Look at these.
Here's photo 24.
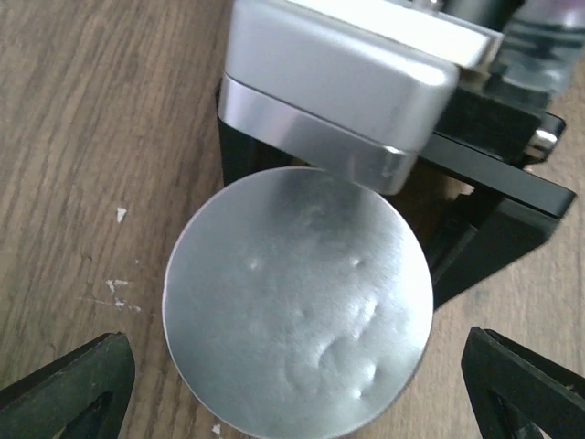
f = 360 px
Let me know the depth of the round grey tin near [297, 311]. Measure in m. about 0.106 metres
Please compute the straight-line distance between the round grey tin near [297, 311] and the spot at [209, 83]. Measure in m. about 0.154 metres
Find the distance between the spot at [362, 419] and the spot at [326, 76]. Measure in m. about 0.088 metres
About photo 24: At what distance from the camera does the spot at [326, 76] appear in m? about 0.061 metres
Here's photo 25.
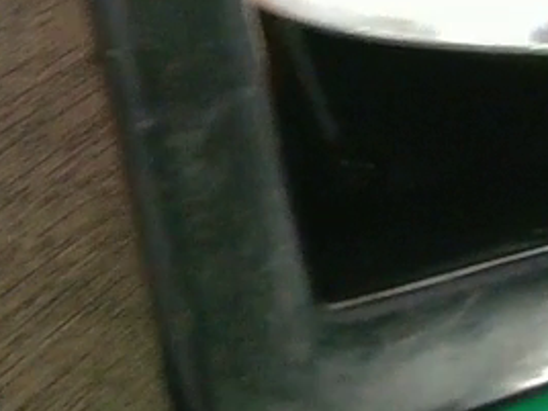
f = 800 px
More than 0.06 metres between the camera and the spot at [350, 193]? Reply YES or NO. YES
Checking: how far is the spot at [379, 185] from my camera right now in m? about 0.132 metres
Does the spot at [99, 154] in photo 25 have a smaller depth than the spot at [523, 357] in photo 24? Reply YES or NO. NO
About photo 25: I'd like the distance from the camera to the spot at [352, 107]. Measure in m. about 0.132 metres
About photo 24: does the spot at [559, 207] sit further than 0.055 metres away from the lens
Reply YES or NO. YES
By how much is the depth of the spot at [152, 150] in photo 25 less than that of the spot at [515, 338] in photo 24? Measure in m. 0.112 metres
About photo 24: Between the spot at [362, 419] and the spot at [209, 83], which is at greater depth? the spot at [209, 83]
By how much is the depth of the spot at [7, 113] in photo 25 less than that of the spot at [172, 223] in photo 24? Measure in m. 0.063 metres
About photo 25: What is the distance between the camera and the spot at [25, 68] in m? about 0.123 metres
